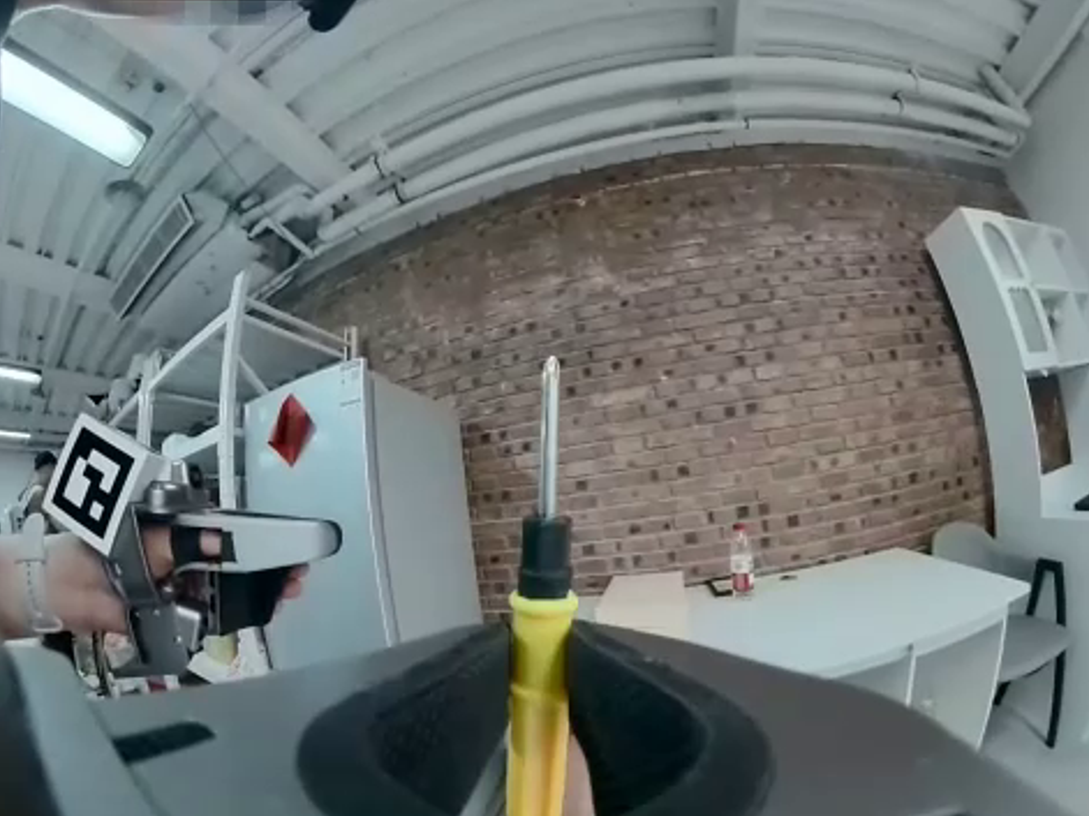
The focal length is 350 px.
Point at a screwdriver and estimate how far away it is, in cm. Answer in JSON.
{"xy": [544, 609], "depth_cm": 10.5}
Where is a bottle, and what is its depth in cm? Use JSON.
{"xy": [743, 572], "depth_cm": 91.9}
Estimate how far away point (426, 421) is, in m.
1.134
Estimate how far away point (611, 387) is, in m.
1.300
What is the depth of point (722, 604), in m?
0.946
